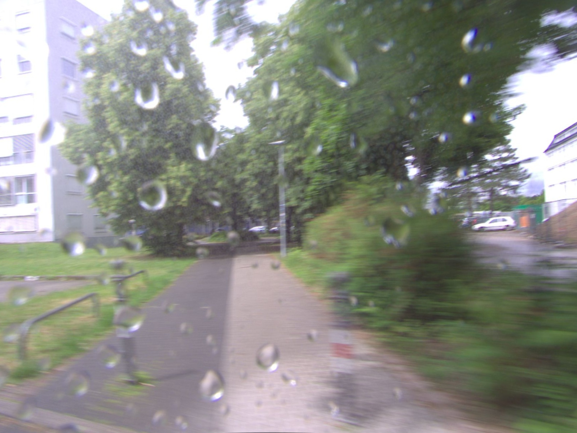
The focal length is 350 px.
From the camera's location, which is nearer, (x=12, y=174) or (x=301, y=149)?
(x=301, y=149)

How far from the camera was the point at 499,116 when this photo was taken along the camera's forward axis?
272 centimetres

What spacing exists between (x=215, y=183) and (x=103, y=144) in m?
5.54

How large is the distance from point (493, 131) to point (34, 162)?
3273cm

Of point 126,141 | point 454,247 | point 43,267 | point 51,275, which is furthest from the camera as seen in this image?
point 126,141

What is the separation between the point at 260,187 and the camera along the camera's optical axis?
1656 centimetres

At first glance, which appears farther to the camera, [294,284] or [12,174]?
[12,174]

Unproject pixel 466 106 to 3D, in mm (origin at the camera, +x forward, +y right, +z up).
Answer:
(2578, 1248, 741)

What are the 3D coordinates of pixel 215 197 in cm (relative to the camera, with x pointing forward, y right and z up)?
(1646, -346, 86)

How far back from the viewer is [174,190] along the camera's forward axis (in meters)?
15.2

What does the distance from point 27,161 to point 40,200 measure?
10.8ft

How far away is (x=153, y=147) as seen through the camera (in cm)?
1552

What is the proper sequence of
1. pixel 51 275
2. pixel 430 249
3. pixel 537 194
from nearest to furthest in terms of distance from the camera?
pixel 537 194, pixel 430 249, pixel 51 275

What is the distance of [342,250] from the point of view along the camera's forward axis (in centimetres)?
613

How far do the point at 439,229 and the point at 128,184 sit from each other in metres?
13.3

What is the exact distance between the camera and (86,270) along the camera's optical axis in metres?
11.1

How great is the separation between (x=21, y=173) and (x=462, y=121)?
1309 inches

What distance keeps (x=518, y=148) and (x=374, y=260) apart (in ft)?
6.48

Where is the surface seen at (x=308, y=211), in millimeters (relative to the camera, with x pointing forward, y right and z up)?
(16315, 911, 219)

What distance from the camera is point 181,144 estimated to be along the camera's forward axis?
19110 mm

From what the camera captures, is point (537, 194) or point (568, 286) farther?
point (537, 194)

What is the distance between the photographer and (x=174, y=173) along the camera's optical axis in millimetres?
14671

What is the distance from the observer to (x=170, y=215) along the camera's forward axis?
1628 cm
